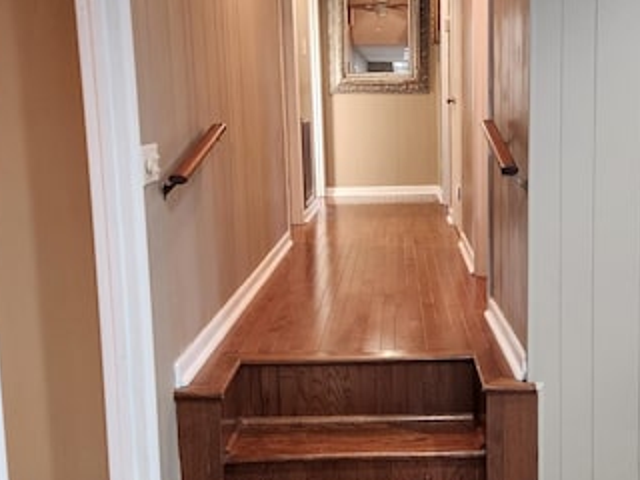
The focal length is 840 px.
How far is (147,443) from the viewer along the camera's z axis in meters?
2.35

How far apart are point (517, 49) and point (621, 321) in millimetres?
941

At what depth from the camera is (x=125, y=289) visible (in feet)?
7.37

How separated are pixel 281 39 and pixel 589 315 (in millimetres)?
3408

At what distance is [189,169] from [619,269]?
52.7 inches

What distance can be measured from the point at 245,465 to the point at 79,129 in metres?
1.13

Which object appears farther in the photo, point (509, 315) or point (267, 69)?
point (267, 69)

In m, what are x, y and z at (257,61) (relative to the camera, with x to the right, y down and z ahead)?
(-0.31, -0.91, 4.31)

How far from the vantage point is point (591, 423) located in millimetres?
2465

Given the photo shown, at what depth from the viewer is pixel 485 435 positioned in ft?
8.41

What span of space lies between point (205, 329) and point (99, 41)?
116 centimetres

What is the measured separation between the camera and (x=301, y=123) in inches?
249

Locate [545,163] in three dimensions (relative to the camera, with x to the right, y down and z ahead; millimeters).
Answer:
(653, -224, 2377)

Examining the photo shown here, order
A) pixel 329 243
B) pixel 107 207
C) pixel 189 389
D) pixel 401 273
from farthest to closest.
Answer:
pixel 329 243, pixel 401 273, pixel 189 389, pixel 107 207

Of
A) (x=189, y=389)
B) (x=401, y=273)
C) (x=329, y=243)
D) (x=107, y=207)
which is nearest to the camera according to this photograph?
(x=107, y=207)

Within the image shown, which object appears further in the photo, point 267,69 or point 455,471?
point 267,69

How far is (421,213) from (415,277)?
8.07ft

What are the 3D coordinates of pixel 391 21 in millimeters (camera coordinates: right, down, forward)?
(652, -2004, 7625)

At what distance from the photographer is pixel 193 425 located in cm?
260

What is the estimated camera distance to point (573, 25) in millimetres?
2311

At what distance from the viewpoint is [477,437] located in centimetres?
269

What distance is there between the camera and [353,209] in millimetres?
7091

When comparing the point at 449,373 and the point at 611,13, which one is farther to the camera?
the point at 449,373
